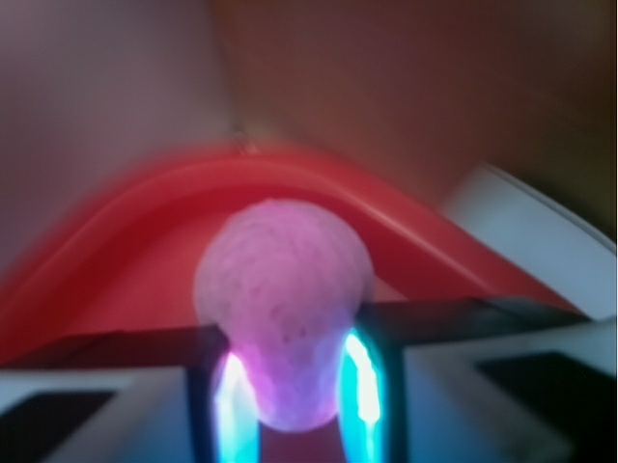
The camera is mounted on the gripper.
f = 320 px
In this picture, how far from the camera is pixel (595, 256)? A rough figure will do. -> About 4 inches.
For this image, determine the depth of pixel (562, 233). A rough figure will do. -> Around 4 inches.
